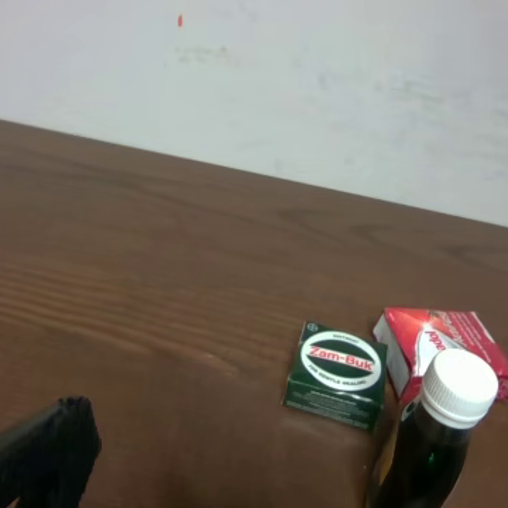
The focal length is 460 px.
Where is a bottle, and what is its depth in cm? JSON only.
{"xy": [416, 470], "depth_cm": 20.6}
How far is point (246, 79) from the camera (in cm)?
54.5
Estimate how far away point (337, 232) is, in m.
0.52
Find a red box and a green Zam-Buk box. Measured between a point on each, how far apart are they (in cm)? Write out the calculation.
Red box: at (419, 332), depth ≈ 33.4 cm
Green Zam-Buk box: at (335, 380), depth ≈ 29.3 cm
Gap in the image plane ≈ 6.9 cm
Depth gap = 33.4 - 29.3 = 4.1 cm
Straight-line distance = √(gap in the image plane² + depth gap²) = √(6.9² + 4.1²) = 8.0 cm
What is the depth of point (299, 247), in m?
0.47
